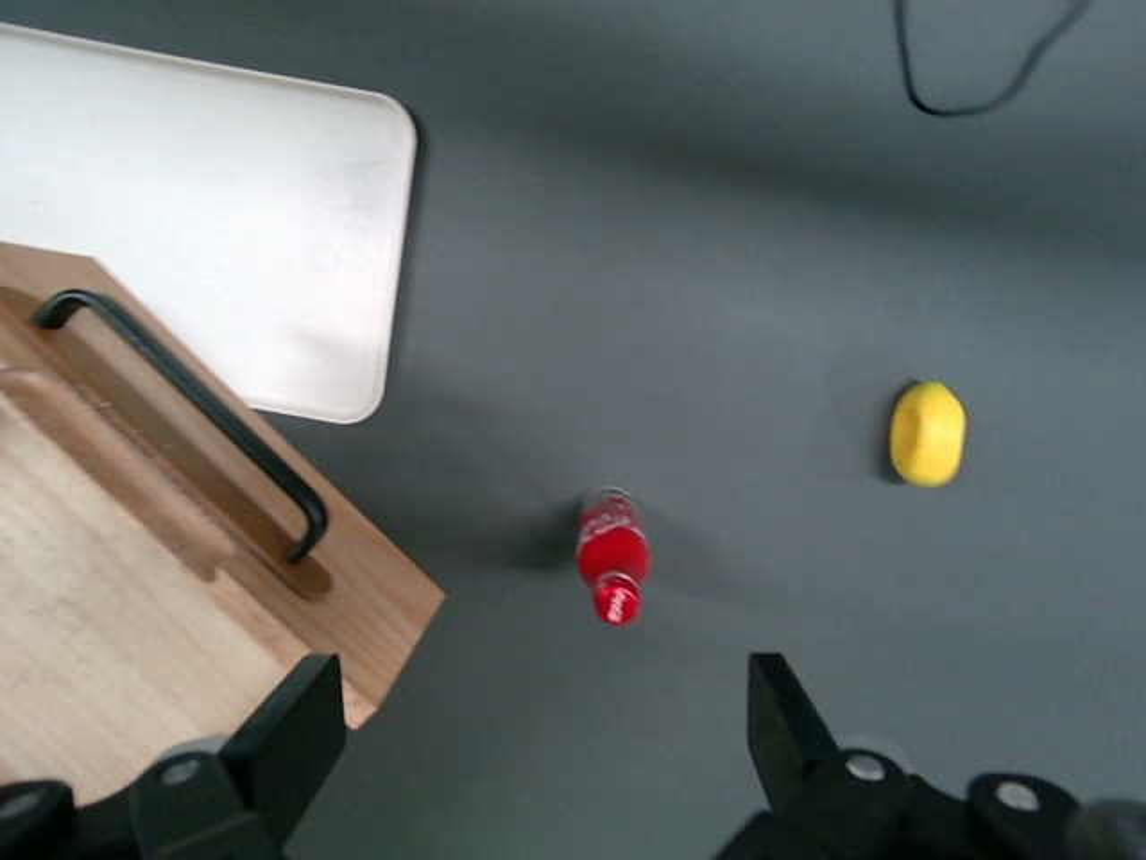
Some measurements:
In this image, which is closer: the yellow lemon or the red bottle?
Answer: The red bottle.
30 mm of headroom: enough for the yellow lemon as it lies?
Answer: No.
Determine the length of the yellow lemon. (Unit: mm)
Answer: 84 mm.
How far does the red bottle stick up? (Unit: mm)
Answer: 190 mm.
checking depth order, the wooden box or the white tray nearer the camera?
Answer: The wooden box.
